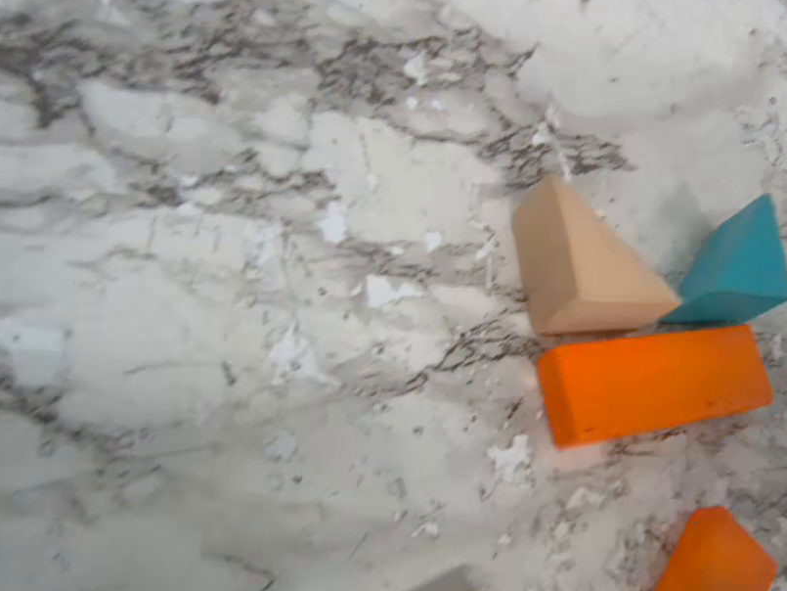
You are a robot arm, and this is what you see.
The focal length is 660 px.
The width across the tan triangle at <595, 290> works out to 36 millimeters.
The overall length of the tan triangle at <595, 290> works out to 50 millimeters.
